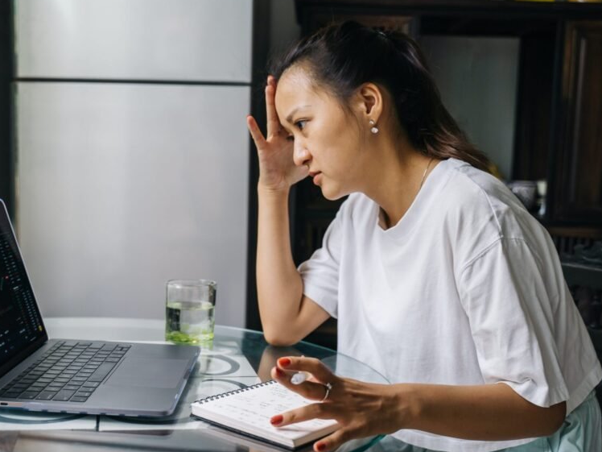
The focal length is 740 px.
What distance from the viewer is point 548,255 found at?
1002mm

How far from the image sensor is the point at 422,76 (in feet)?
3.95

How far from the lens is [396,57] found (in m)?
1.19

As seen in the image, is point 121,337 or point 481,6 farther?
point 481,6

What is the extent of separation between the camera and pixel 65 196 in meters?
2.08

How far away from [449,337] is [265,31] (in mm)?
1611

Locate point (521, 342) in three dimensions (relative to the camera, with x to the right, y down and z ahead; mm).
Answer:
(274, 144, 918)

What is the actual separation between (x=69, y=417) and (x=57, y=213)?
1338 mm

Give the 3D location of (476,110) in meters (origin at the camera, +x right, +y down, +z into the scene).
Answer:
(0.62, -0.40, 2.62)

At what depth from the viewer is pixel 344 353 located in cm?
127

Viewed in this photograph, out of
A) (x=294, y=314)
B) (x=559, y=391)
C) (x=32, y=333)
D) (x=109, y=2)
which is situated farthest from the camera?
(x=109, y=2)

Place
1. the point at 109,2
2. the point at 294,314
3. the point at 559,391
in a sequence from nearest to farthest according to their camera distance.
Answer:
the point at 559,391 → the point at 294,314 → the point at 109,2

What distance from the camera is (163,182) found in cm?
208

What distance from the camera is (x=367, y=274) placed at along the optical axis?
4.01ft

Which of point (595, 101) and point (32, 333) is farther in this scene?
point (595, 101)

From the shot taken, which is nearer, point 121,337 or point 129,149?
point 121,337

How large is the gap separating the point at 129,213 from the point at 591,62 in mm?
1445

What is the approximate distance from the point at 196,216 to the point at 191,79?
0.38 meters

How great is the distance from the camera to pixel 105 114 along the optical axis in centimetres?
205

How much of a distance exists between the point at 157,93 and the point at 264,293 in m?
0.94

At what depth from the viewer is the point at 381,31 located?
1222 mm

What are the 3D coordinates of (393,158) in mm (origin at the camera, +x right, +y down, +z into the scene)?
(147, -108, 1186)

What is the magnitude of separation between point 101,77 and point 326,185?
1099 millimetres
